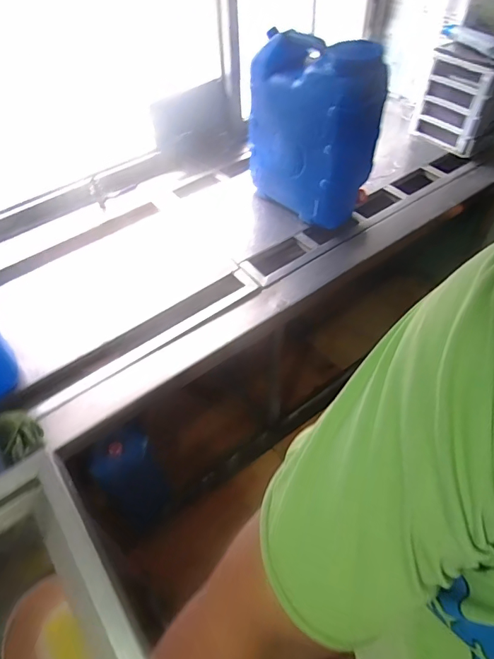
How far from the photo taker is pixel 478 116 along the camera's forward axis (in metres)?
1.462

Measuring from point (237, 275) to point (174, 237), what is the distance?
0.422 m

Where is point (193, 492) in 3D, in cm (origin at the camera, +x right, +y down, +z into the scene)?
(-17.9, 54.0, 152.8)

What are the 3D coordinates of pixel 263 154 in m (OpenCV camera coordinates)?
(0.047, -0.497, 1.246)

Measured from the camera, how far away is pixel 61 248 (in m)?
1.324

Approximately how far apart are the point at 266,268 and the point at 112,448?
2.054ft

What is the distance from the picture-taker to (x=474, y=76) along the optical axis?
4.704 ft

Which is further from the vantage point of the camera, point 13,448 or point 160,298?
point 160,298

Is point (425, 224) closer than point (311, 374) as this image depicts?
Yes

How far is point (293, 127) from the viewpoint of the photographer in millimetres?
1077

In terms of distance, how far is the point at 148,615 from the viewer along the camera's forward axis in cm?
89.9

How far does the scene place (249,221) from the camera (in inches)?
56.31

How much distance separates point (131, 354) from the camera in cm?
101.1

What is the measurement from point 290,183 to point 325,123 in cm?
22.3

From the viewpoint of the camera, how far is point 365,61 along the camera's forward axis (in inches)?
38.35

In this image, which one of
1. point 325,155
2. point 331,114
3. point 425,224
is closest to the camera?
point 331,114

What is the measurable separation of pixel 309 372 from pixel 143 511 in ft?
2.792

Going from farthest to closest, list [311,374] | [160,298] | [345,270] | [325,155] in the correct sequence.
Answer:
[311,374] > [160,298] > [345,270] > [325,155]

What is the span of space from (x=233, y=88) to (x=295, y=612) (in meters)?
1.488

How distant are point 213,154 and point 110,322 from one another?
0.714 m

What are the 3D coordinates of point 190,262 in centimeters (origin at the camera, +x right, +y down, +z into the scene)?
(-19.2, -23.0, 150.1)

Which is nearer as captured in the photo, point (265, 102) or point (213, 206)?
point (265, 102)

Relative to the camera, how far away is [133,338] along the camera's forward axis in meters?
1.088
